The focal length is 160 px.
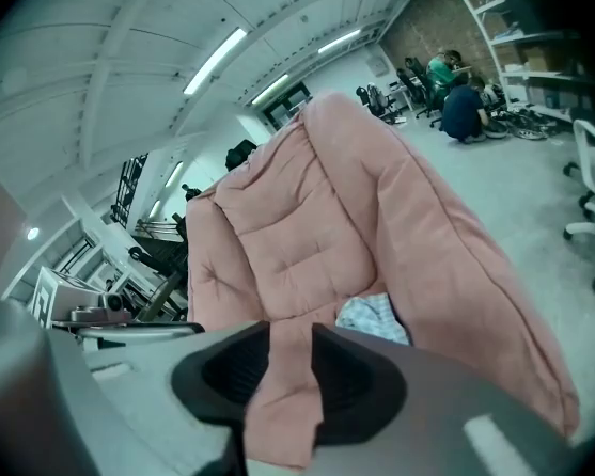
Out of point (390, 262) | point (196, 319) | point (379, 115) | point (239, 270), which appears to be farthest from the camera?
point (379, 115)

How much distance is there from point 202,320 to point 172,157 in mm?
5405

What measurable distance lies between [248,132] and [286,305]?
446.3cm

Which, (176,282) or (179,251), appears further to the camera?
(179,251)

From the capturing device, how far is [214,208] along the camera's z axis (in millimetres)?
532

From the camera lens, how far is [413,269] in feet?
0.617

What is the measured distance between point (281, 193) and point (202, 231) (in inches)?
11.48

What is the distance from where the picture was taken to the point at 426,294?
0.159 metres

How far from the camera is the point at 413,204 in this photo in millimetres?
210

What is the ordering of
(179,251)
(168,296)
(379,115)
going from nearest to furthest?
(168,296) → (179,251) → (379,115)

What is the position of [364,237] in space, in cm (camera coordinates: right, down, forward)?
(15.9, -0.2, 36.6)

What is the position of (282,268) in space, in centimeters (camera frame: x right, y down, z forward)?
(-4.6, 9.3, 48.4)

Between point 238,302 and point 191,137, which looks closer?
point 238,302

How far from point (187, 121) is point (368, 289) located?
446.6cm

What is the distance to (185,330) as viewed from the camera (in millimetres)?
95

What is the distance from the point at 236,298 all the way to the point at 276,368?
22.2 centimetres

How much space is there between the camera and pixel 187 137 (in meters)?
3.131

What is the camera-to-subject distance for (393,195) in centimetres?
24.1

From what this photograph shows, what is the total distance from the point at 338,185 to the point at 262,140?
4.599 meters

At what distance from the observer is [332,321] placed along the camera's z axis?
0.392m

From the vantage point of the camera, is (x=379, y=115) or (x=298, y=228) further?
(x=379, y=115)

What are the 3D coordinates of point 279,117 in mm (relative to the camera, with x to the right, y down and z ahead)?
(-579, -4031, 4699)

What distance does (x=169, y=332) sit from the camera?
8.9 centimetres
